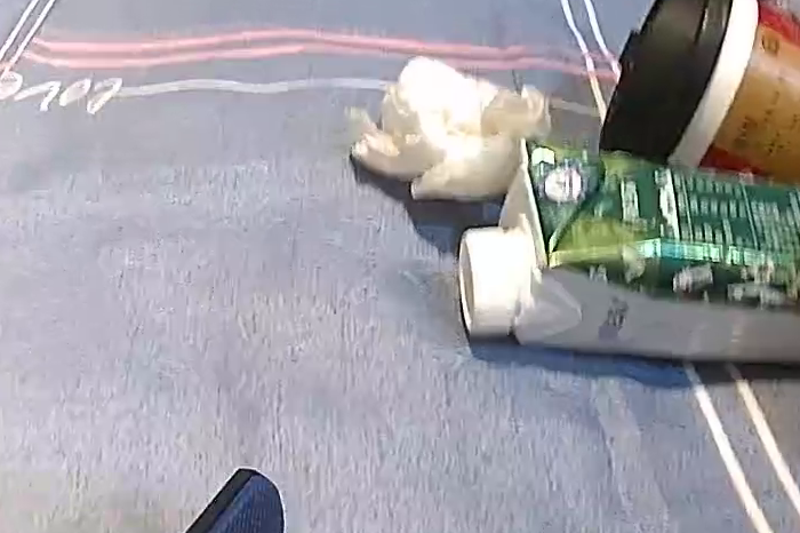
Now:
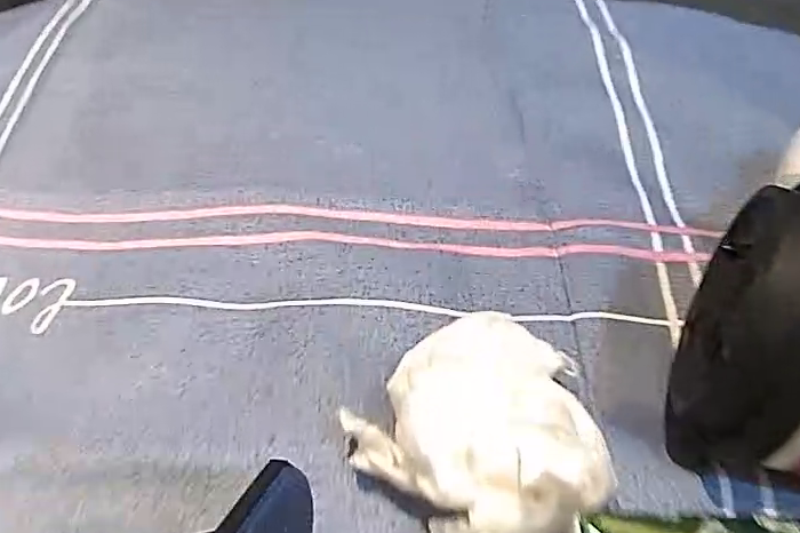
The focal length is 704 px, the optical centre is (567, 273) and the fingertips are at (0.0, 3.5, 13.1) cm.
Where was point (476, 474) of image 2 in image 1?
[449, 125]
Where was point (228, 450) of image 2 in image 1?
[253, 165]
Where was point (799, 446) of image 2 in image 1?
[695, 139]
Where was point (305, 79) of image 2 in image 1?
out of view
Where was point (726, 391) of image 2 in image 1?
[632, 90]
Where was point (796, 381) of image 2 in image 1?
[684, 84]
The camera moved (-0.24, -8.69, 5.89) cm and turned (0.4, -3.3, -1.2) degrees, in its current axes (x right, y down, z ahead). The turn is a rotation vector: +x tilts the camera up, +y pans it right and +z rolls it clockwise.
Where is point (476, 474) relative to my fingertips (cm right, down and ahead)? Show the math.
Same point in image 1: (449, 125)
Lens distortion: small
Without the rotation = (449, 125) rotated by (-0.4, 3.3, 1.2) degrees = (494, 129)
Disparity in y = 129 − 474 = -345 px
Pixels from centre = 129 − 273 = -144 px
Depth = (focal length × move down − pixels from centre × move ahead) / disparity = (704 × (-8.69) − (-144) × 5.89) / (-345) = (-6117.76 − (-848.16)) / (-345) = -5269.6 / (-345) = 15.3 cm
Right of the camera ≈ -2.1 cm
Down from the camera ≈ 4.5 cm
Offset = (right, down, depth) − fingertips = (-2.1, 4.5, 15.3) − (0.0, 3.5, 13.1) = (-2.1, 1.0, 2.2) cm
If I closed now, would that point be between the fingertips? no
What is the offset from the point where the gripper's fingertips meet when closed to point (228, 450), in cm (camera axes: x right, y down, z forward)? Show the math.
Same point in image 1: (253, 165)
Lens distortion: too large to triangulate
Depth ≈ 17.6 cm
Right of the camera ≈ -9.5 cm
Down from the camera ≈ 4.9 cm
Offset = (right, down, depth) − fingertips = (-9.5, 4.9, 17.6) − (0.0, 3.5, 13.1) = (-9.5, 1.4, 4.5) cm
If I closed now, would that point be between the fingertips? no
